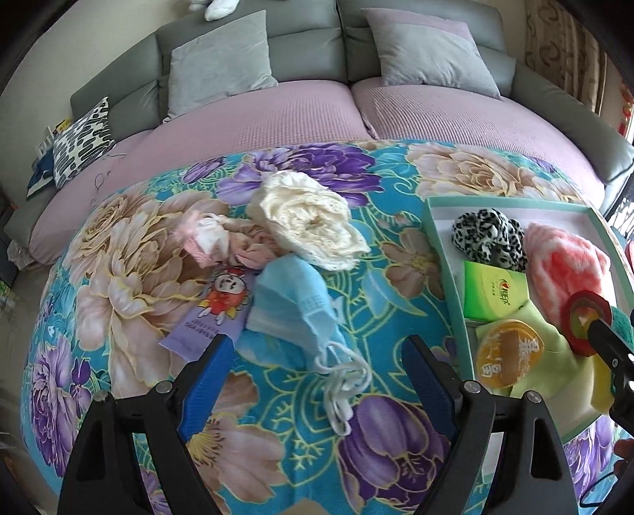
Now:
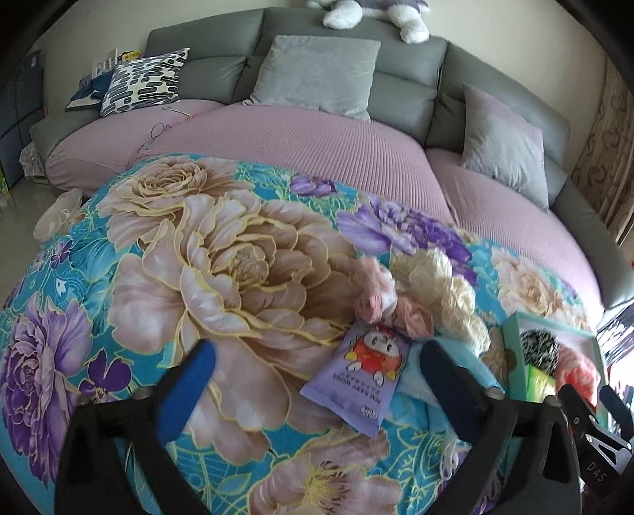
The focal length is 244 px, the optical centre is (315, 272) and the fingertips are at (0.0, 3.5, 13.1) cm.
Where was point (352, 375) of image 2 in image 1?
[200, 320]
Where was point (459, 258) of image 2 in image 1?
[355, 168]
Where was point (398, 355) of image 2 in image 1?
[242, 290]
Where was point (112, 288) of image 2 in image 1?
[76, 315]
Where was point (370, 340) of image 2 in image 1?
[218, 284]
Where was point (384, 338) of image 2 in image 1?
[229, 278]
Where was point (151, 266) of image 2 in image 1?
[93, 288]
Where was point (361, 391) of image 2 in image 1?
[203, 333]
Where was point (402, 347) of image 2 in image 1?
[250, 281]
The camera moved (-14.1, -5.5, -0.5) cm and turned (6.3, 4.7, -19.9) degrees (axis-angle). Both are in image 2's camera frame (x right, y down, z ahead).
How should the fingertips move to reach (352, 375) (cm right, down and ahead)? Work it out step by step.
Same point in image 1: (200, 320)
Lens distortion: too large to triangulate
Estimated depth ≈ 16.6 cm
Right of the camera ≈ 2.7 cm
Down from the camera ≈ 7.5 cm
From the fingertips = (right, down, depth) - fingertips = (2.7, 7.5, 16.6) - (0.0, 3.5, 13.1) = (2.7, 4.0, 3.5) cm
Between the fingers? no
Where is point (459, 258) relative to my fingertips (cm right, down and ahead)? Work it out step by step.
Same point in image 1: (355, 168)
Lens distortion: too large to triangulate
Estimated depth ≈ 29.8 cm
Right of the camera ≈ 20.1 cm
Down from the camera ≈ -2.1 cm
From the fingertips = (right, down, depth) - fingertips = (20.1, -2.1, 29.8) - (0.0, 3.5, 13.1) = (20.1, -5.6, 16.7) cm
Between the fingers? no
